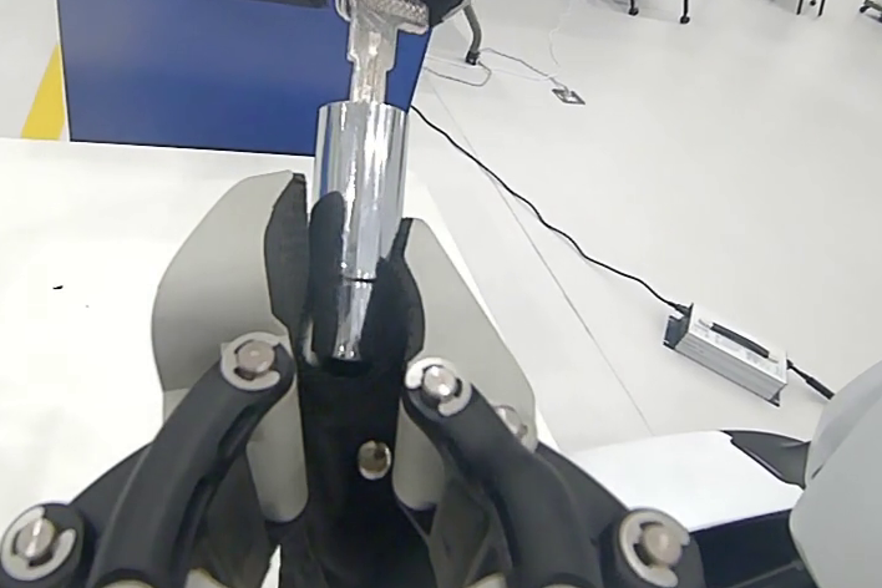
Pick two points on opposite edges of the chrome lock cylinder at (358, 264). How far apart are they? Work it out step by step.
Actual span ≈ 5.2 cm
Edges: (356, 359), (362, 103)
Span in pixels = √((362 − 356)² + (359 − 103)²) = 256 px
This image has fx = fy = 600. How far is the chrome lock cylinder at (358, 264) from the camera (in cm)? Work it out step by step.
Depth = focal length × actual span / span in pixels = 600 × 5.2 / 256 = 12.2 cm
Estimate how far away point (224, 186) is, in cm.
61.2
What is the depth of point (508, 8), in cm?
345.0
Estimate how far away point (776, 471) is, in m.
0.78
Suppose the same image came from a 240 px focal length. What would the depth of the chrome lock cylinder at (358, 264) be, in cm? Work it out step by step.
Depth = focal length × actual span / span in pixels = 240 × 5.2 / 256 = 4.9 cm
